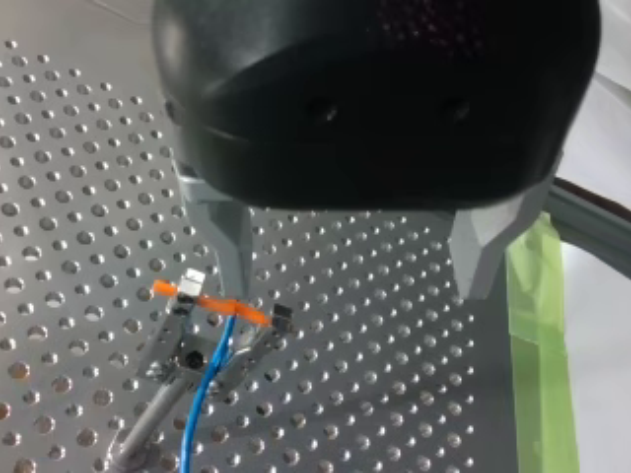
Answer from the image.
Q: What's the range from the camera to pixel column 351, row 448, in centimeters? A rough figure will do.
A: 33
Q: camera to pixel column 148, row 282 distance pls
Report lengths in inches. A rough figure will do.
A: 13
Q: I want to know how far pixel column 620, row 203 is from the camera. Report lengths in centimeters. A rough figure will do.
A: 57
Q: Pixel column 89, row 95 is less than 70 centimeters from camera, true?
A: yes
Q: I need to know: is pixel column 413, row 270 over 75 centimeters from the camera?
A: no
